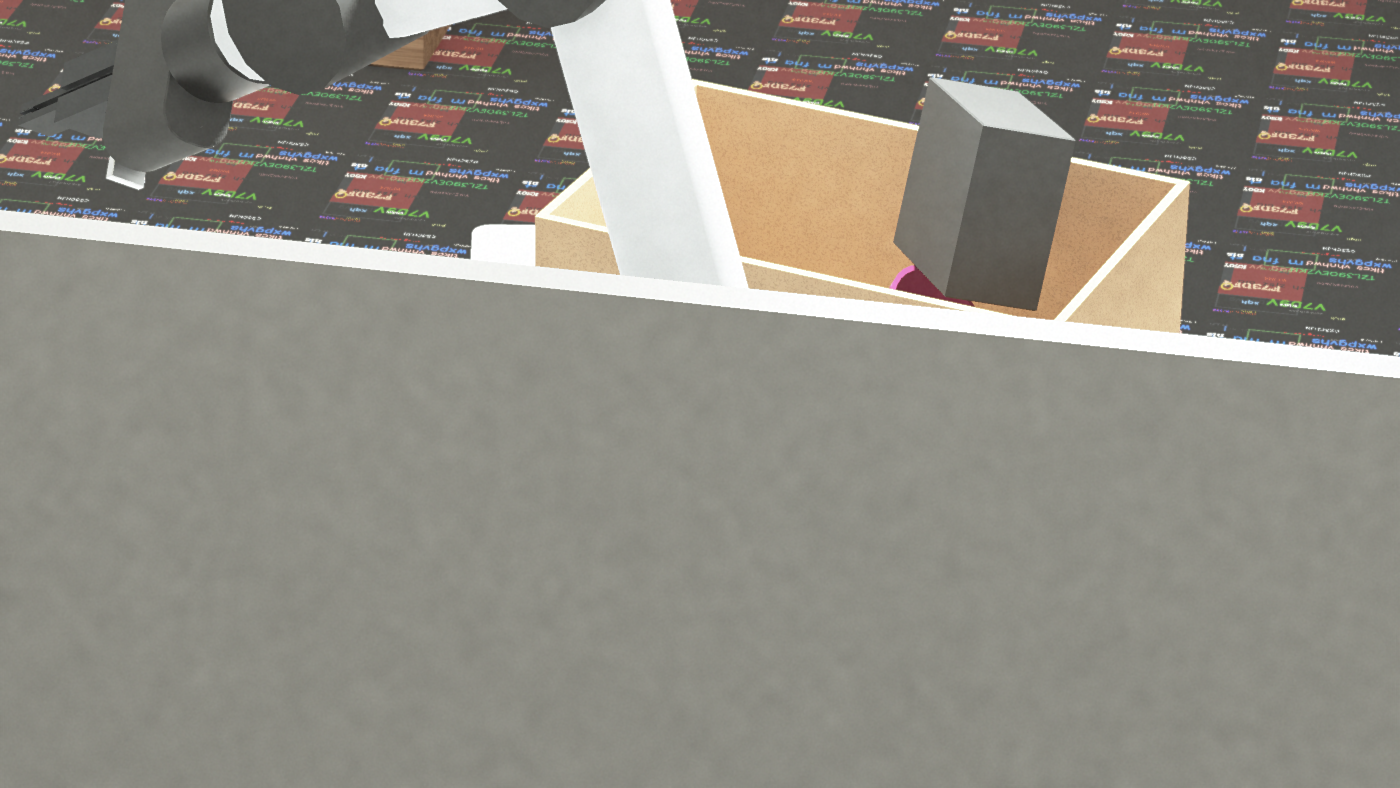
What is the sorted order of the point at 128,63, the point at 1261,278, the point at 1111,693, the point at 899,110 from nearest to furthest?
1. the point at 1111,693
2. the point at 128,63
3. the point at 1261,278
4. the point at 899,110

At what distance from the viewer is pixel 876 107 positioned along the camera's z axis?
4.964 m

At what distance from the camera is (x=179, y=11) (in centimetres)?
259.1

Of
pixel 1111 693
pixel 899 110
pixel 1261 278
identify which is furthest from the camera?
pixel 899 110

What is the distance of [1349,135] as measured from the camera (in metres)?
4.925

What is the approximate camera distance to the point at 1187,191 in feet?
9.209

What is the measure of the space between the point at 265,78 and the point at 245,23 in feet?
0.094

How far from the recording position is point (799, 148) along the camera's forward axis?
2899mm

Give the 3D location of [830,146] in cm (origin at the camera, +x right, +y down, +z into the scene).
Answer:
(7.3, -13.9, 288.9)

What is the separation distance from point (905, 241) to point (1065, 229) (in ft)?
0.335

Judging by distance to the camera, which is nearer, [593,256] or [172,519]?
[172,519]

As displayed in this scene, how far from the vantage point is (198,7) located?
8.447 ft

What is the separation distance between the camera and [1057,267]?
285.9cm

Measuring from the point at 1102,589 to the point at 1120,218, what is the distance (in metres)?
0.554

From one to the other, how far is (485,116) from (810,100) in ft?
1.039

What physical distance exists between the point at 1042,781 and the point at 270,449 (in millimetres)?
386

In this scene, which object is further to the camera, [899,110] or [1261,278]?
[899,110]

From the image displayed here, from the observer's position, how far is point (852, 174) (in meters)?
2.891

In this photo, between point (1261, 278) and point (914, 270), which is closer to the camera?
point (914, 270)

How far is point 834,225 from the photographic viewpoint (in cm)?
291.0

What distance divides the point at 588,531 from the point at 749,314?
140 mm

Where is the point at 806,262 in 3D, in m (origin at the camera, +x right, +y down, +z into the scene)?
(0.061, -0.075, 2.929)

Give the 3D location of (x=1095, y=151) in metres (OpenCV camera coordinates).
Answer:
(0.376, -0.231, 4.884)
